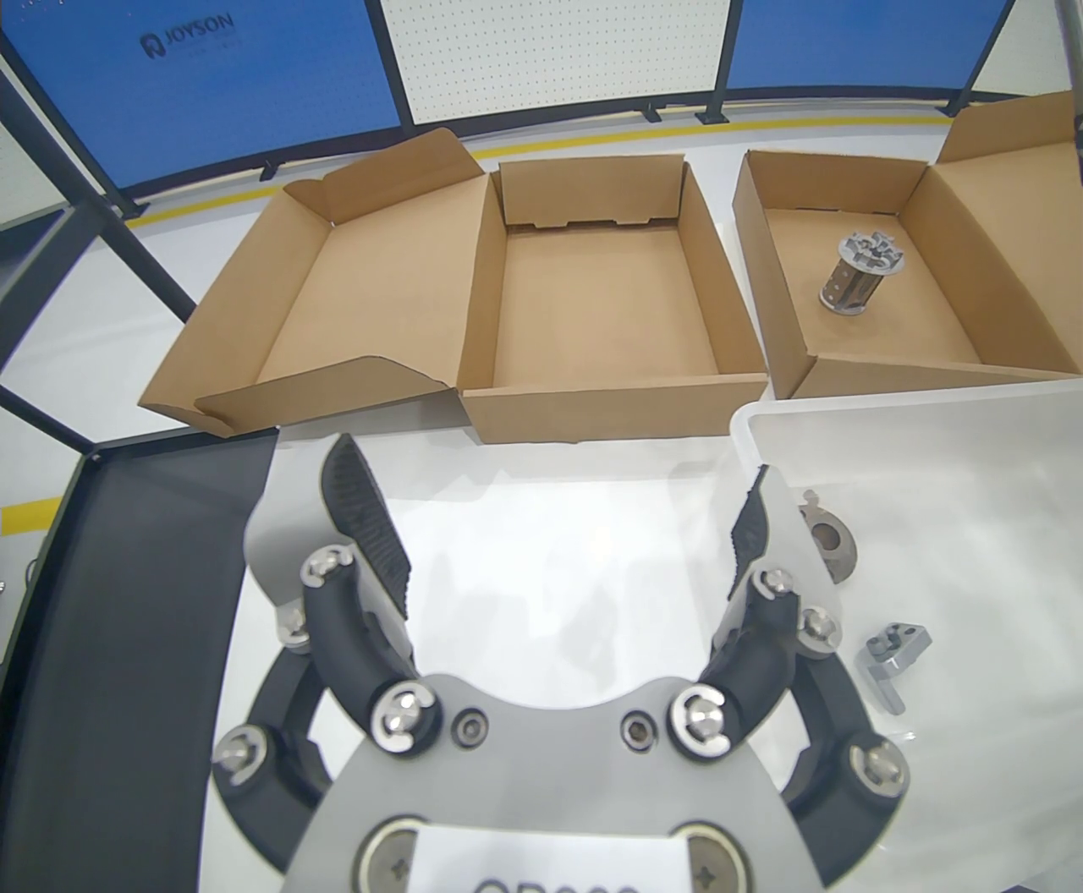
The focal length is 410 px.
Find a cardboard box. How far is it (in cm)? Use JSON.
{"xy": [573, 296], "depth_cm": 40.4}
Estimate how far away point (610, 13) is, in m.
1.225
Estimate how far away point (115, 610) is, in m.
0.307
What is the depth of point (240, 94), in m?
1.218
